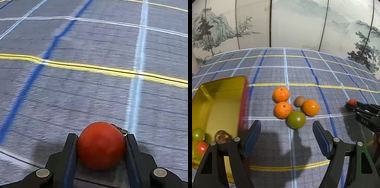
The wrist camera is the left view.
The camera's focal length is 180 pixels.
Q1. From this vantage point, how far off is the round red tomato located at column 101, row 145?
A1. I'd estimate 10.0 centimeters.

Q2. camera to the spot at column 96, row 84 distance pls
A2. 16.9 centimeters.

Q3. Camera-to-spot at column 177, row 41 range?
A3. I'd estimate 21.5 centimeters.

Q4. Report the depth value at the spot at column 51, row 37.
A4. 22.6 centimeters from the camera.

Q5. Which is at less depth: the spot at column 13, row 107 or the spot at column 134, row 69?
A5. the spot at column 13, row 107

